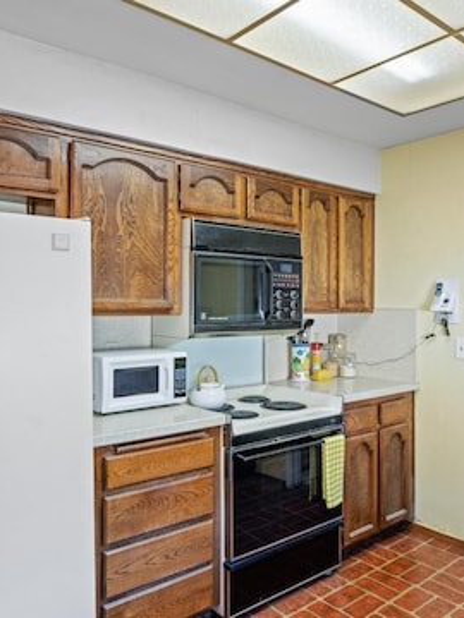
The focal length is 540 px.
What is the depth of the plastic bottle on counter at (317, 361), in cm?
357.9
